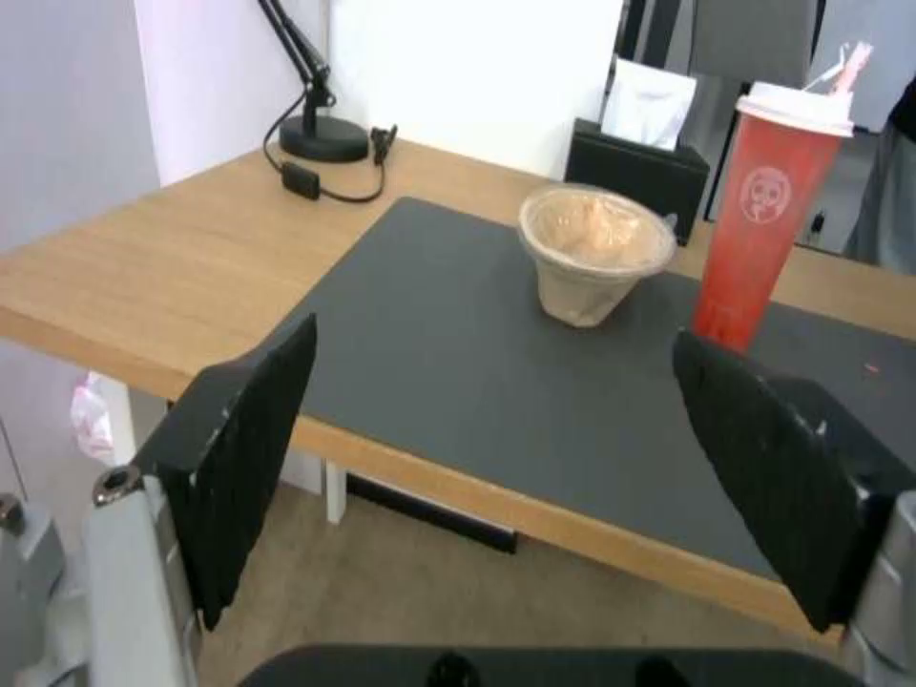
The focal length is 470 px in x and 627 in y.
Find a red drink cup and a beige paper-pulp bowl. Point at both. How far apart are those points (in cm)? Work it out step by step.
Red drink cup: pixel (793, 130), depth ≈ 37.7 cm
Beige paper-pulp bowl: pixel (593, 241), depth ≈ 54.2 cm
Offset in the image plane ≈ 12.4 cm
Depth offset = 54.2 - 37.7 = 16.5 cm
Total distance = √(offset in the image plane² + depth offset²) = √(12.4² + 16.5²) = 20.6 cm
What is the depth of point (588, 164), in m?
0.69
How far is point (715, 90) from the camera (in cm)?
270.7
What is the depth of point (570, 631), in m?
1.15
